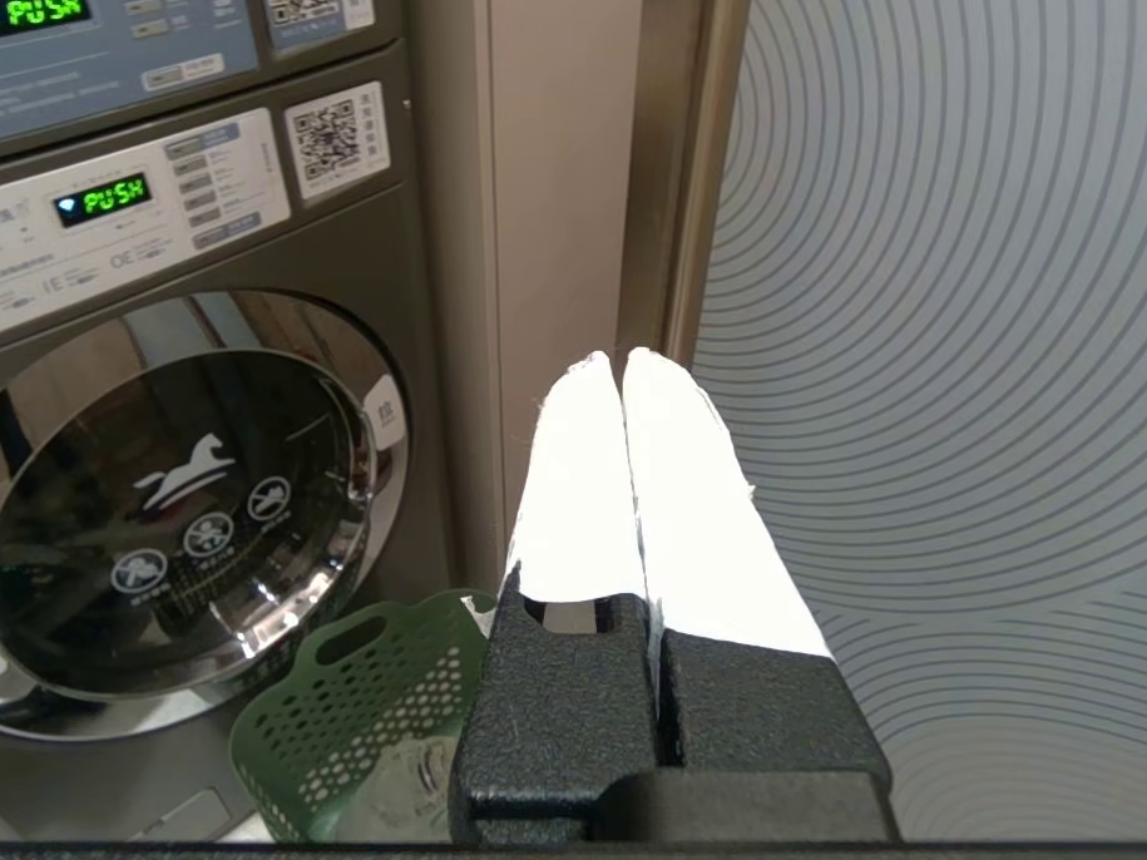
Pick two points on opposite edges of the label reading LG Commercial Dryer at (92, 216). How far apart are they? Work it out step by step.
Actual size: about 9.8 cm
Endpoints: (77, 164), (114, 288)
Size in pixels = sqrt((114 - 77)^2 + (288 - 164)^2) = 129 px
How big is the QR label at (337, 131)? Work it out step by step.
Actual size: about 7.8 cm
Endpoints: (327, 97), (353, 181)
Size in pixels = sqrt((353 - 327)^2 + (181 - 97)^2) = 88 px
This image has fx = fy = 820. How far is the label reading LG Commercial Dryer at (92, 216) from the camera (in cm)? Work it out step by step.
Depth = focal length * actual size / size in pixels = 820 * 9.8 / 129 = 62.3 cm
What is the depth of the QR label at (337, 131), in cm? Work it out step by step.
Depth = focal length * actual size / size in pixels = 820 * 7.8 / 88 = 72.7 cm
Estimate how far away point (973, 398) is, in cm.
49.8
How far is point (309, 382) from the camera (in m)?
0.865
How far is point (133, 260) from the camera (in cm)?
65.1
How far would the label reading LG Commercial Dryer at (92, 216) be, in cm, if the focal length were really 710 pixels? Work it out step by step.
Depth = focal length * actual size / size in pixels = 710 * 9.8 / 129 = 53.9 cm
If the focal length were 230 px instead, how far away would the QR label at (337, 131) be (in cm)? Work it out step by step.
Depth = focal length * actual size / size in pixels = 230 * 7.8 / 88 = 20.4 cm
